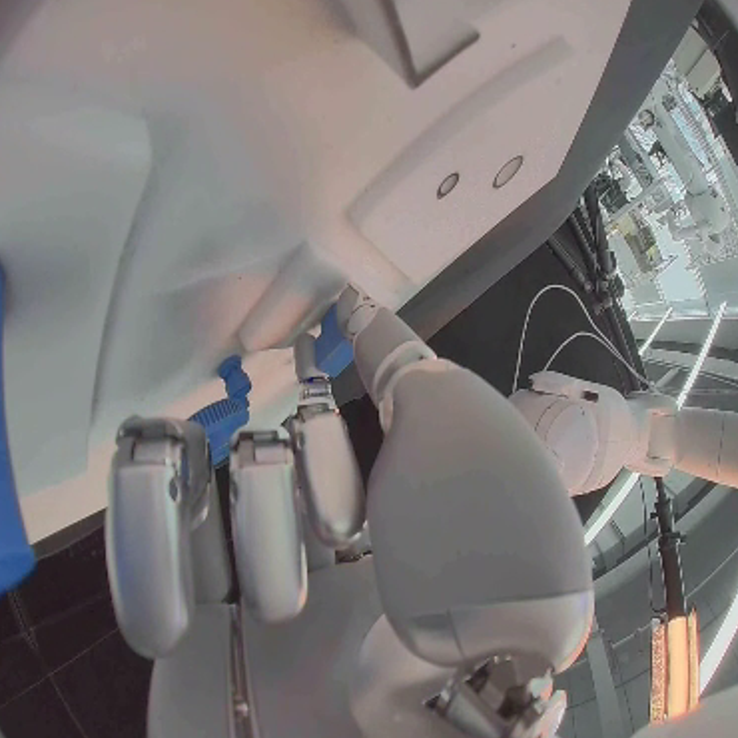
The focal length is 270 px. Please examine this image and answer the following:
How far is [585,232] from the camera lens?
1.767 feet

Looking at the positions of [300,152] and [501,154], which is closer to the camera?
[300,152]

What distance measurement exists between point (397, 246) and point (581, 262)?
0.709m

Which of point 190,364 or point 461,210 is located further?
point 461,210

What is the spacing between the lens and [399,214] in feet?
0.370

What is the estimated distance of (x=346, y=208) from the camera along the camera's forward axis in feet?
0.330

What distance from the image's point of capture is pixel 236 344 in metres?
0.126

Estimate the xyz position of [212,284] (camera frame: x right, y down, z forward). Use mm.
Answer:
(-54, -24, 84)

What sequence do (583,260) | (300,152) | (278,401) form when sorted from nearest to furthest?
(300,152) < (278,401) < (583,260)

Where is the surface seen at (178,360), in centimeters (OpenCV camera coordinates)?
(-8.2, -0.5, 10.0)

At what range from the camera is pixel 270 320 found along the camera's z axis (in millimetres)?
117

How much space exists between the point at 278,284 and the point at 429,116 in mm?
79

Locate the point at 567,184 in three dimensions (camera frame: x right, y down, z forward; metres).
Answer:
(0.240, -0.190, 0.251)

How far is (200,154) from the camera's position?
4.8cm

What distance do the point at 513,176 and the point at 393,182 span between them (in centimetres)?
9.7

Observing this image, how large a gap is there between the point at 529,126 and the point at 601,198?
2.003 ft

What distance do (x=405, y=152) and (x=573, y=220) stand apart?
0.756 meters

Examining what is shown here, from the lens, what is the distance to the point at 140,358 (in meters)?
0.080

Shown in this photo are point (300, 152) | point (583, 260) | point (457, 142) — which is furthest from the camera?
point (583, 260)

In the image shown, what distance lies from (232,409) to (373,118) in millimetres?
155

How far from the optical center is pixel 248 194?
6.7 cm

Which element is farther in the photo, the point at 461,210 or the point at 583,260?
the point at 583,260

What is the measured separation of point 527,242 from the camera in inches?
15.71
